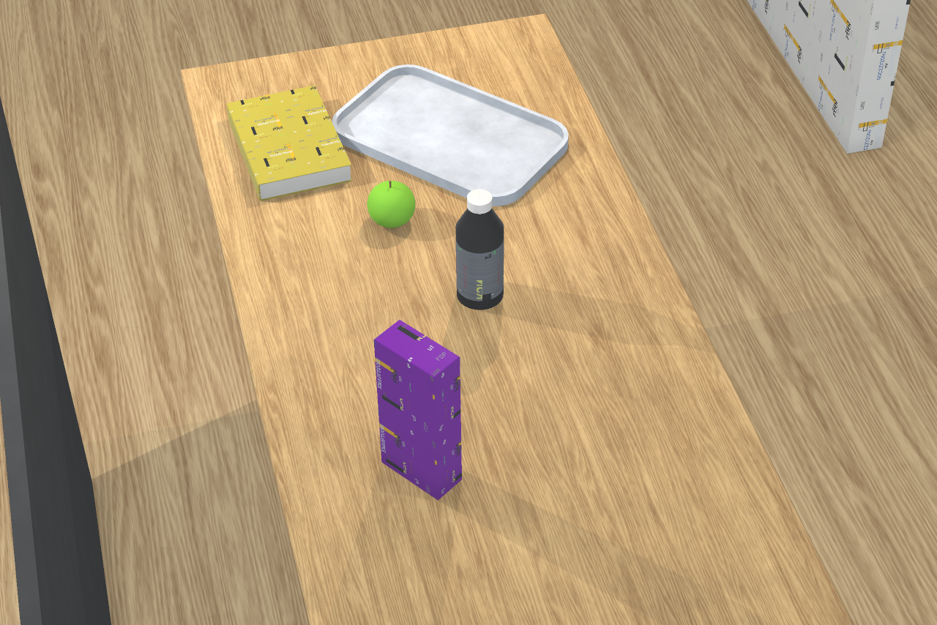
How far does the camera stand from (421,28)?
4.07 metres

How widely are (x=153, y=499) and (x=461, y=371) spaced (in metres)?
1.13

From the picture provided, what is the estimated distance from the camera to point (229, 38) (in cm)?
404.9

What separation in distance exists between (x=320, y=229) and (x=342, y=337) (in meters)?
0.20

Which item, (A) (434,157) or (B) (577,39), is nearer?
(A) (434,157)

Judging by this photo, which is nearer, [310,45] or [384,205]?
[384,205]

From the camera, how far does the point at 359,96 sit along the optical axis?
2468 mm

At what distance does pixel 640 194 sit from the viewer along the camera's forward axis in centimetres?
364.0

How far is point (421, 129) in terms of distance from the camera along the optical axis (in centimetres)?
243.4

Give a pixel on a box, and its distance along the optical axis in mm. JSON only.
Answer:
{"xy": [419, 408], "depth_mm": 1880}

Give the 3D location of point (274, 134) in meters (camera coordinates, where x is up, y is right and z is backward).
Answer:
(0.240, -0.261, -2.389)

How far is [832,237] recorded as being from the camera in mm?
3539

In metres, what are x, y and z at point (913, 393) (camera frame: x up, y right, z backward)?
(-0.147, 0.812, -3.229)

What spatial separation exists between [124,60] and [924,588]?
2.13m

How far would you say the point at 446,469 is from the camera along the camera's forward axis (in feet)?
6.37

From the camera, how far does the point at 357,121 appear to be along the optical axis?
8.030 feet

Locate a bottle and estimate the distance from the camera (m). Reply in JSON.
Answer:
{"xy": [479, 253], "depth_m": 2.115}

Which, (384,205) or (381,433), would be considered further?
(384,205)

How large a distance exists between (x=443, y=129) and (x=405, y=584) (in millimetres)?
776
